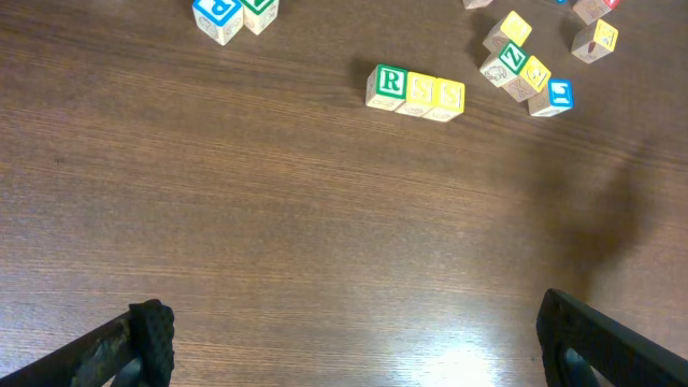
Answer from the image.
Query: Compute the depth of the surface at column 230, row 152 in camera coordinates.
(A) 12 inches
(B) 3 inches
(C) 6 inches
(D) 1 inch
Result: A
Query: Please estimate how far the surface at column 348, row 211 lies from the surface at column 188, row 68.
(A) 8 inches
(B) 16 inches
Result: A
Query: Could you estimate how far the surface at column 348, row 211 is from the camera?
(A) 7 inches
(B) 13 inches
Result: B
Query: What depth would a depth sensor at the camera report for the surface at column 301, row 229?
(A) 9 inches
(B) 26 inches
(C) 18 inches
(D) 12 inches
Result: D
